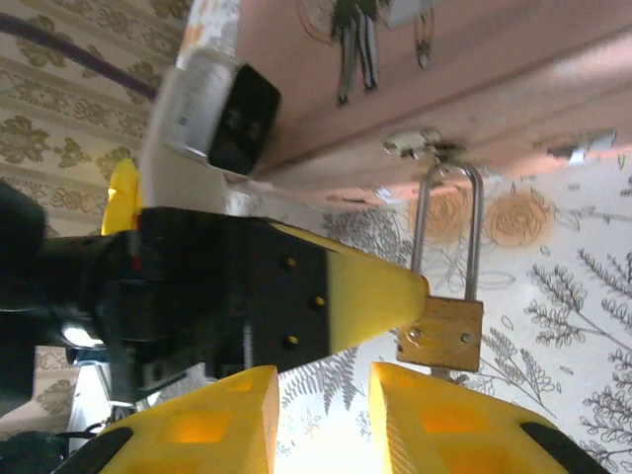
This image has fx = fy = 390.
Q1. Identify whether the tiny brass-gold padlock seen at <441, 336> is left or right of the gripper in the image.
A1. right

Q2. Along the gripper's axis, how far is the tiny brass-gold padlock seen at <441, 336> ahead of the jaws in centimeters? Number only.
A2. 4.1

